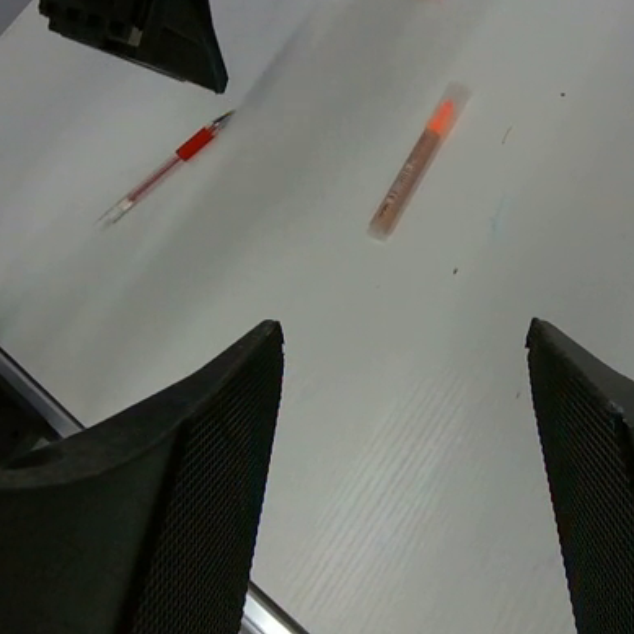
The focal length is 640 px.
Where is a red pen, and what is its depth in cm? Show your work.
Pixel: (206, 132)
Edge pixels: (100, 224), (233, 112)
Size in the image = sqrt((233 - 100)**2 + (224 - 112)**2) = 174 px
Actual size ~ 13.1 cm
Distance from the camera = focal length * actual size / size in the image = 640 * 13.1 / 174 = 48.2 cm
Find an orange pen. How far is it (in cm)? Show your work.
Pixel: (440, 123)
Edge pixels: (375, 237), (461, 85)
Size in the image = sqrt((461 - 375)**2 + (237 - 85)**2) = 175 px
Actual size ~ 12.1 cm
Distance from the camera = focal length * actual size / size in the image = 640 * 12.1 / 175 = 44.3 cm
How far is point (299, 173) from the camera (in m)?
0.44
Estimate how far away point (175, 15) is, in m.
0.35
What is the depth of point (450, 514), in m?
0.33
